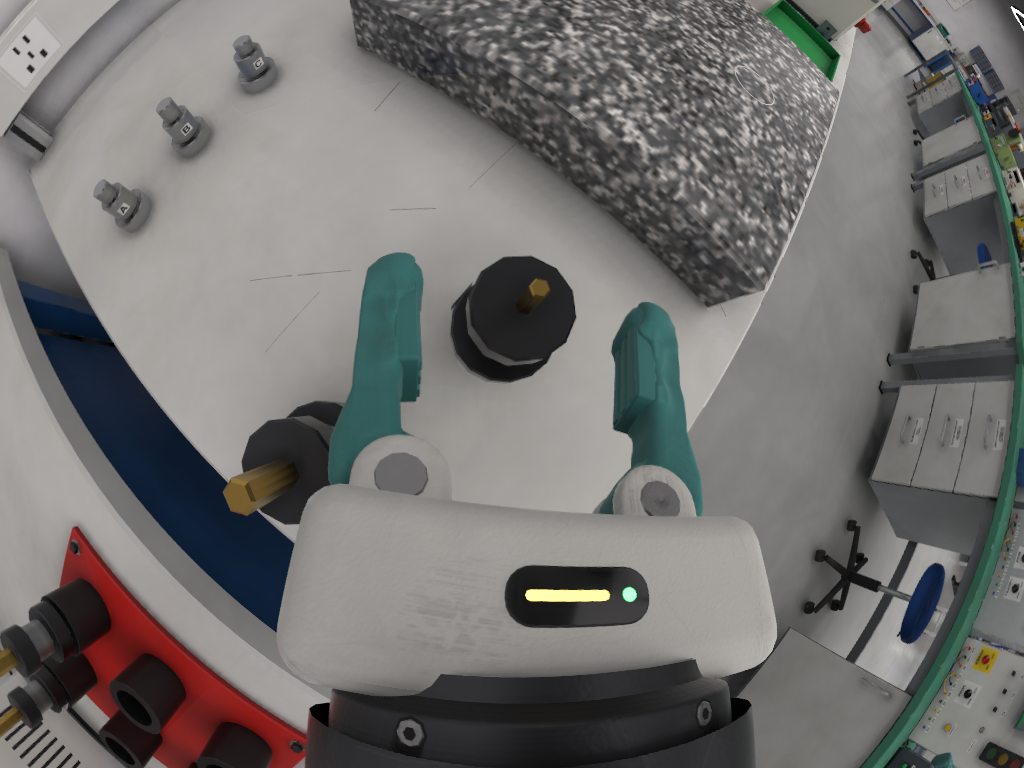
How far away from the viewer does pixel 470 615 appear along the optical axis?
0.04 m

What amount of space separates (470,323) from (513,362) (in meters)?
0.02

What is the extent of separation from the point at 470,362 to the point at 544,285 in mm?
65

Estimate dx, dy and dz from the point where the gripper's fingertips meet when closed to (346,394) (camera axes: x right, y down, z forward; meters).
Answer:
(-0.098, 0.030, 0.091)

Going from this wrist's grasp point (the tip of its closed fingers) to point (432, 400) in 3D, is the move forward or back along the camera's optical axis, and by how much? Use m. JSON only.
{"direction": "forward", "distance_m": 0.100}

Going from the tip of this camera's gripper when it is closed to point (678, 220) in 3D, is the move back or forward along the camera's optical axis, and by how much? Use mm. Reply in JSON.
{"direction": "forward", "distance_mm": 80}

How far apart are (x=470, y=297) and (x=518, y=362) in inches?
1.04

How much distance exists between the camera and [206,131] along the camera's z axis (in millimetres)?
188

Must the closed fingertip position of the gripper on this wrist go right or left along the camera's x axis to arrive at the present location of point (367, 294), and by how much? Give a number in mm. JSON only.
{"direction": "left", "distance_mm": 41}

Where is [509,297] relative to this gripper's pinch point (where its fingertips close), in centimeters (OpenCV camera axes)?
(-0.5, -0.3, 0.4)

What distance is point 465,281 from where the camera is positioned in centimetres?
22.6

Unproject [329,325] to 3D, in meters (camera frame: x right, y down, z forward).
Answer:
(-0.105, -0.034, 0.211)

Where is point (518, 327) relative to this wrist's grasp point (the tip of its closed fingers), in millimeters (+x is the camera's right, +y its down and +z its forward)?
(-2, 7, 4)

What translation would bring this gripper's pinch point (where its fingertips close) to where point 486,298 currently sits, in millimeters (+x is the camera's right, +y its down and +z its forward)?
(-12, -3, 3)

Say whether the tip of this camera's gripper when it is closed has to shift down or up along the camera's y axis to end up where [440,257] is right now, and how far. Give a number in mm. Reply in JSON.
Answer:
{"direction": "up", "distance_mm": 50}

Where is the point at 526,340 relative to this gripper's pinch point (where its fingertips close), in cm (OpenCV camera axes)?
(0.1, 1.1, 0.4)

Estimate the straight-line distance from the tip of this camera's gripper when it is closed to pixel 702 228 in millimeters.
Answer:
140

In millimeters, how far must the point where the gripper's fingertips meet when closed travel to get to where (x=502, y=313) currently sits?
8

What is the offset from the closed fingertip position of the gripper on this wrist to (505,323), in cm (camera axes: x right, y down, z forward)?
(-0.6, 0.5, 0.3)

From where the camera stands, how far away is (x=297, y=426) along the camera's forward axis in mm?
112
